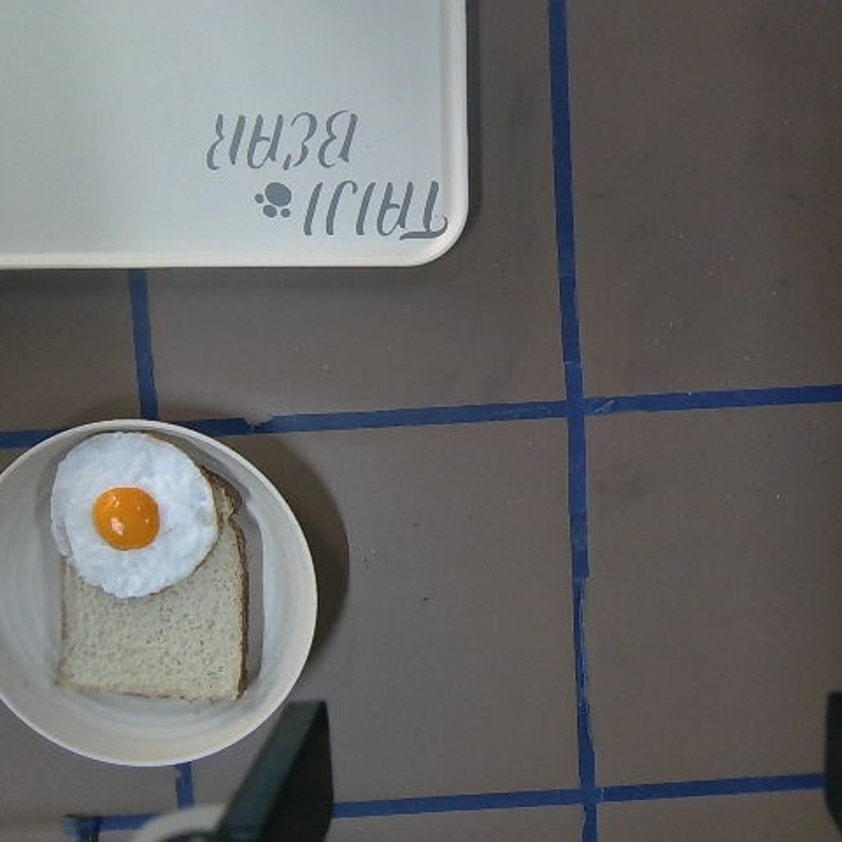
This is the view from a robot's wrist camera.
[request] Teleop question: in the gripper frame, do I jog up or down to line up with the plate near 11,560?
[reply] Down.
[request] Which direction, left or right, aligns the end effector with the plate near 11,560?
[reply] Left.
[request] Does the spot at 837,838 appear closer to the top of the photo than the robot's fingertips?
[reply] No.
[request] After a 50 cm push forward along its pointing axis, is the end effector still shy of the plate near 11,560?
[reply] No.
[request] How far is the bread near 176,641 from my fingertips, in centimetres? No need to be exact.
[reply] 38 cm.
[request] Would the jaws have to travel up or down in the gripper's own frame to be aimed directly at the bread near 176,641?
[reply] Down.
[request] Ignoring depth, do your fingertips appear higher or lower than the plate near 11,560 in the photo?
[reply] Lower.
